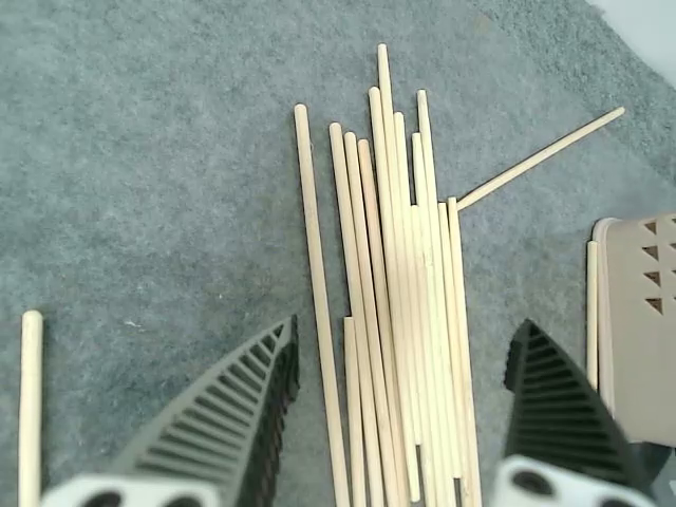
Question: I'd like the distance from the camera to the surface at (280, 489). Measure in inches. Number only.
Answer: 7.5

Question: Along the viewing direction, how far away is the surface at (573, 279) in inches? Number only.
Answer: 11.9

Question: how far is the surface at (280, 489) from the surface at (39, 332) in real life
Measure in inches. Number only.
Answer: 4.2

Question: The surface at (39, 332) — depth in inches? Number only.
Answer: 6.1

